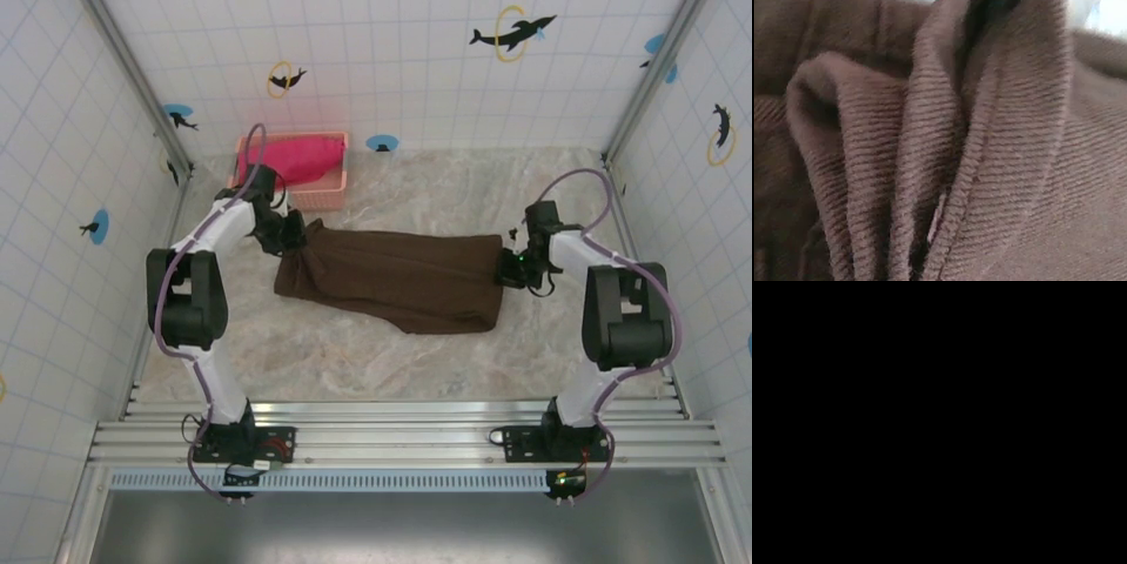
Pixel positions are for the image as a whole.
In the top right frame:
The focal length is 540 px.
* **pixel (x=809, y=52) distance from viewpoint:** 130 millimetres
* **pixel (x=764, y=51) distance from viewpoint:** 126 millimetres
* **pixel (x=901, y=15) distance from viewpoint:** 137 millimetres
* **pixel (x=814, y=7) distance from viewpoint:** 130 millimetres
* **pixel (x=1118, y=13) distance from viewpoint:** 205 millimetres
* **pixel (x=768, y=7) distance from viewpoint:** 125 millimetres
